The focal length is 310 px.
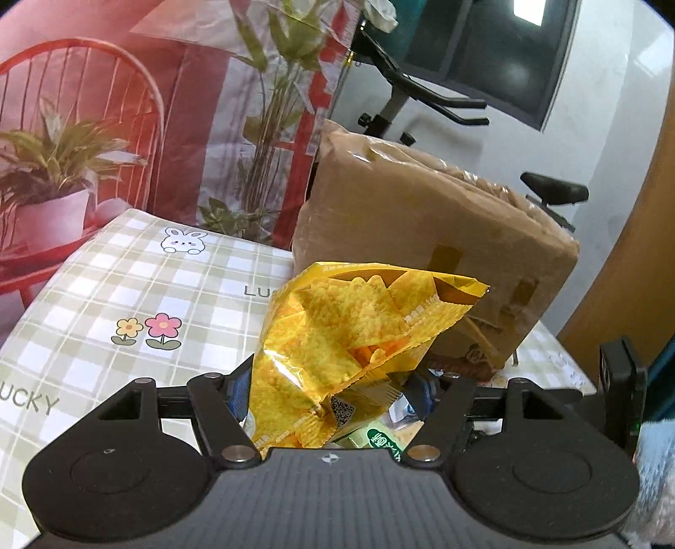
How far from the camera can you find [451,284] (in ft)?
0.351

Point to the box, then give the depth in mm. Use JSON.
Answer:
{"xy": [422, 211], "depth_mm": 245}

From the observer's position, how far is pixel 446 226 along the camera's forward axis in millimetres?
251

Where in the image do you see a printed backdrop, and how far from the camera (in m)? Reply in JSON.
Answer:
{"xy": [127, 127], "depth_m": 0.390}

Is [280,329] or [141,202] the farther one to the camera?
[141,202]

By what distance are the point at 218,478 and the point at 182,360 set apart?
0.260m

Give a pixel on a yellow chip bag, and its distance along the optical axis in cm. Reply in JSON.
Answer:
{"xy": [346, 330], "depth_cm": 10.6}

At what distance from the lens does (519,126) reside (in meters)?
0.967

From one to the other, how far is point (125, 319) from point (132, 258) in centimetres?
12.6

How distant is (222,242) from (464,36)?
4.697 feet

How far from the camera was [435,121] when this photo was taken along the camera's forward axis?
1.142 metres

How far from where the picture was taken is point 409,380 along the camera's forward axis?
110mm

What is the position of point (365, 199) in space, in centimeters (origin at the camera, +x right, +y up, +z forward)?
(2.8, 6.8, 24.4)

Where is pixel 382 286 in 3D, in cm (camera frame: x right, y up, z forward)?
(1.8, 0.0, 10.9)

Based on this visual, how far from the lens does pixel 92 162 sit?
14.52 inches

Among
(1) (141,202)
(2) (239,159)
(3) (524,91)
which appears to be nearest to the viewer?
(1) (141,202)

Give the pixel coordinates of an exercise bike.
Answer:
(401,93)

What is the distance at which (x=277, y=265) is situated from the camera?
0.473 meters

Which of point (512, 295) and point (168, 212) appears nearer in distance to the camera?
point (512, 295)

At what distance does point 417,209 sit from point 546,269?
16.4cm

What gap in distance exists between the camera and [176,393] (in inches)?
3.25
